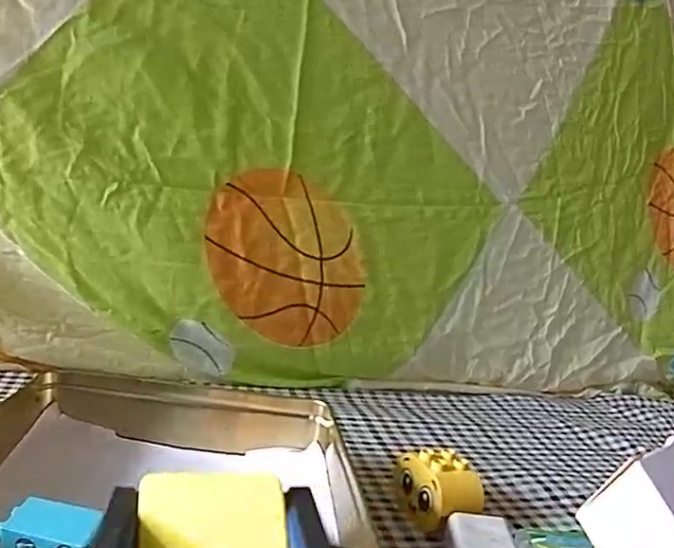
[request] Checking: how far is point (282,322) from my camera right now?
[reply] Its depth is about 0.529 meters.
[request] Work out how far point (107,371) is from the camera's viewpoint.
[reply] The camera is 0.506 meters from point (107,371).
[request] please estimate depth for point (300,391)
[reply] That's 0.564 meters.
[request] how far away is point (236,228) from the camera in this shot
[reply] Approximately 0.503 meters.
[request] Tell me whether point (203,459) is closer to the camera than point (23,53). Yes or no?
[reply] Yes.
